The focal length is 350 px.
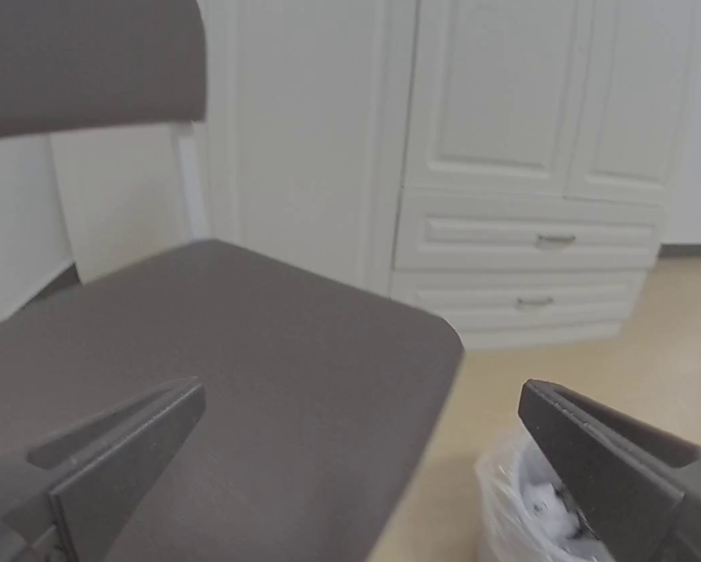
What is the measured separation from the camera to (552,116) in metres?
0.622

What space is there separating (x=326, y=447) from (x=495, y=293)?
744 millimetres

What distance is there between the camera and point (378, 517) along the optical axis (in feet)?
0.590

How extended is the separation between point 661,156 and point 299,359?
100.0cm

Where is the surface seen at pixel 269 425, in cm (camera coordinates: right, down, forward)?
(-5.2, 9.5, 22.1)

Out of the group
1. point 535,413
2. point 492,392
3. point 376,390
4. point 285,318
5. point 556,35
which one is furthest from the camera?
point 492,392

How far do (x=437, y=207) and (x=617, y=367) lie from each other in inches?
29.23

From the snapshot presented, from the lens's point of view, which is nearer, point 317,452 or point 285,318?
point 317,452

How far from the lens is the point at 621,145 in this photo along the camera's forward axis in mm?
655

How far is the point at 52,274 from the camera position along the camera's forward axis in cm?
88.2

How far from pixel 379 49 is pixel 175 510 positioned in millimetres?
685

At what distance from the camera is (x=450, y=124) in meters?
0.628

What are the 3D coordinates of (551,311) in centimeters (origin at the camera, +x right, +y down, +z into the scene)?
(55.4, 10.0, 89.2)

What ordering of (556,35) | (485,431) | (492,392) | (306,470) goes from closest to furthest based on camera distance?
(306,470), (556,35), (485,431), (492,392)

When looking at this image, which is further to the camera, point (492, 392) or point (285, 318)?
point (492, 392)

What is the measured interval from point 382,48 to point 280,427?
622 millimetres

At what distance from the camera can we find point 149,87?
32.5 centimetres

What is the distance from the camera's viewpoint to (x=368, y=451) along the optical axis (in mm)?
211

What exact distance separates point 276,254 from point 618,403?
3.071 ft

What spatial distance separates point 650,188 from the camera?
71.2 cm

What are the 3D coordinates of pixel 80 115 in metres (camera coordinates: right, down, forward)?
(-0.278, -0.154, 0.271)

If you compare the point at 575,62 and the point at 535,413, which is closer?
the point at 535,413

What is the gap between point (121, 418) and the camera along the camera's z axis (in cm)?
7.1
